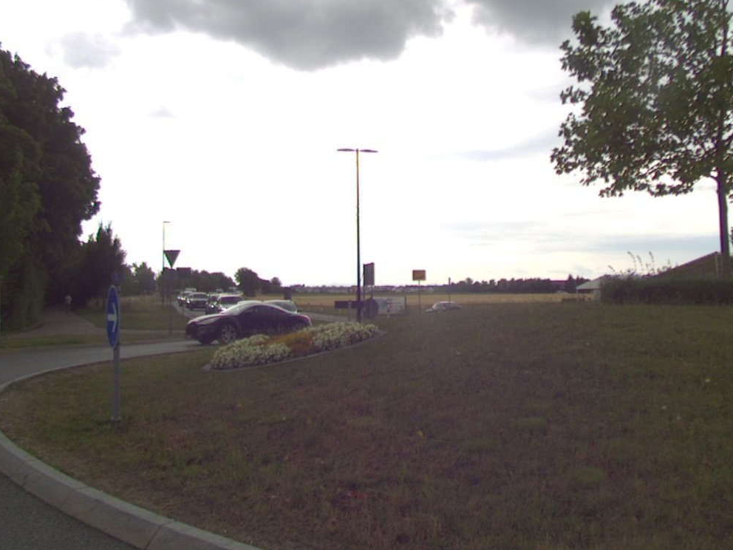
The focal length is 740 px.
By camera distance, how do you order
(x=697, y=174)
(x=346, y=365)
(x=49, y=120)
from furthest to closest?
(x=49, y=120) > (x=697, y=174) > (x=346, y=365)

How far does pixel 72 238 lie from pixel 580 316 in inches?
1468

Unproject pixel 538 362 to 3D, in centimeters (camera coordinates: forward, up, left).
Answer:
(731, -84, -170)

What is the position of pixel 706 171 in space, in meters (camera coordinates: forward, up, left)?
(13.35, 1.82, -6.17)

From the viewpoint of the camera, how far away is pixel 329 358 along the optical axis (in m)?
8.66

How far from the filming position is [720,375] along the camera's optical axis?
20.3 ft

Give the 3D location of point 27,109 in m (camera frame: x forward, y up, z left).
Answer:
(36.47, 8.03, 16.86)

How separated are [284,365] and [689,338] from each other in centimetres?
446

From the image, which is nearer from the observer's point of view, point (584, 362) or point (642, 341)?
point (584, 362)

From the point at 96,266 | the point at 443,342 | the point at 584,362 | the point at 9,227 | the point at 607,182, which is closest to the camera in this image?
the point at 584,362

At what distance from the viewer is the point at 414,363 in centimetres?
790

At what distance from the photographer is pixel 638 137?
12833 mm

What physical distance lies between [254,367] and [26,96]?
111 feet

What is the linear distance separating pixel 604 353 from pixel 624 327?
152 centimetres

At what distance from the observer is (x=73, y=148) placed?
4240cm

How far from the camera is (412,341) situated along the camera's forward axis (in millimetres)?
9252

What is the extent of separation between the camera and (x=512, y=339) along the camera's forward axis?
8497 mm

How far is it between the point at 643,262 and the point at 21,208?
19.9 meters

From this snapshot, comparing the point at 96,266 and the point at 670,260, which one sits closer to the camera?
the point at 670,260

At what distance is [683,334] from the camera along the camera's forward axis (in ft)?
25.5

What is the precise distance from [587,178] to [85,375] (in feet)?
33.2

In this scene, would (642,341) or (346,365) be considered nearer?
(642,341)

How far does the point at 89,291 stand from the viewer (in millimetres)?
74522
